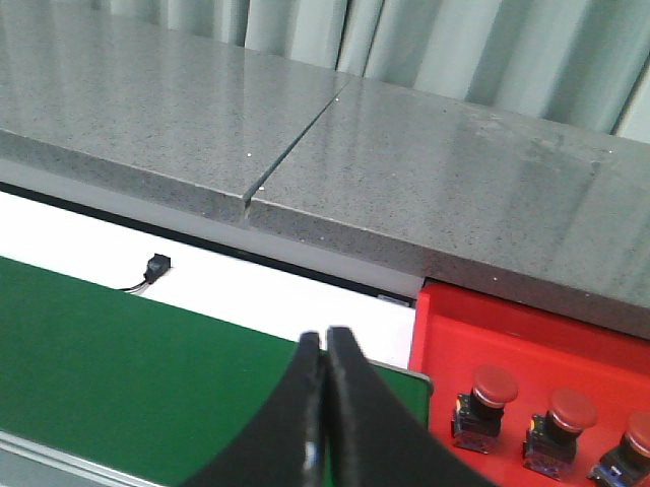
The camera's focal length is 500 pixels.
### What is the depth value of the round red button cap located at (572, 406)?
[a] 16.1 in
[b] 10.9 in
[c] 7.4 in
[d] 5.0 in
[a] 16.1 in

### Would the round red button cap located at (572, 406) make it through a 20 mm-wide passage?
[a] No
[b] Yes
[a] No

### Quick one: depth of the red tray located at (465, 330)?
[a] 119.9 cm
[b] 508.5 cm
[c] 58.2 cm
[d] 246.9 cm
[c] 58.2 cm

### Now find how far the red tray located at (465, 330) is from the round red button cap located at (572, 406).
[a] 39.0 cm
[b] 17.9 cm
[b] 17.9 cm

